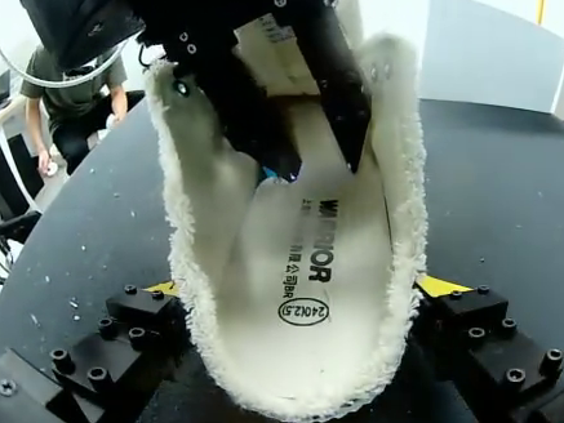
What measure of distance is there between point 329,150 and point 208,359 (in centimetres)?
12.0

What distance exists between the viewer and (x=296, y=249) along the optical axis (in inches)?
4.49

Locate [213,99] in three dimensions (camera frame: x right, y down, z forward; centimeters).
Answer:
(-3.4, -5.3, 12.1)

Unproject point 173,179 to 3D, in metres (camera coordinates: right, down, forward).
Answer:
(-0.042, -0.011, 0.100)

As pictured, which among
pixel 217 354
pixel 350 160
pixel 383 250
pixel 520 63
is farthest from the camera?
pixel 520 63

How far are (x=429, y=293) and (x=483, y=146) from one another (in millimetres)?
207

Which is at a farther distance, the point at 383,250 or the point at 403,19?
the point at 403,19

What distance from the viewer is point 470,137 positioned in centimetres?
21.4

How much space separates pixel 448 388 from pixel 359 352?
55mm

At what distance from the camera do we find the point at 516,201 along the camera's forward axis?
147 mm

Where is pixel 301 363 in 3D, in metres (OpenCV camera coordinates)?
(0.005, 0.047, 0.074)

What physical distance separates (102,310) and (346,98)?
6.39 inches

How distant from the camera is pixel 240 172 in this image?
0.138m

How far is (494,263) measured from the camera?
0.117 m

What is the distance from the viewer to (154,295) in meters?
0.079

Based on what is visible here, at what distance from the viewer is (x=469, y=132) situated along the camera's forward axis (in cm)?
22.1

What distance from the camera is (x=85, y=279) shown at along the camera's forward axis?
131 millimetres

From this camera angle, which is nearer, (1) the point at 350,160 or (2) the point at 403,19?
(1) the point at 350,160

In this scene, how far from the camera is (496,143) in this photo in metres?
0.203

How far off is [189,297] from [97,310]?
0.088m

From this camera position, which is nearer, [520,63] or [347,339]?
[347,339]

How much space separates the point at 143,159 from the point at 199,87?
0.439 feet

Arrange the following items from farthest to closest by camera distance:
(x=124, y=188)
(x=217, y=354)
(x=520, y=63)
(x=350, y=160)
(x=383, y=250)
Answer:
(x=520, y=63) > (x=124, y=188) > (x=350, y=160) > (x=383, y=250) > (x=217, y=354)
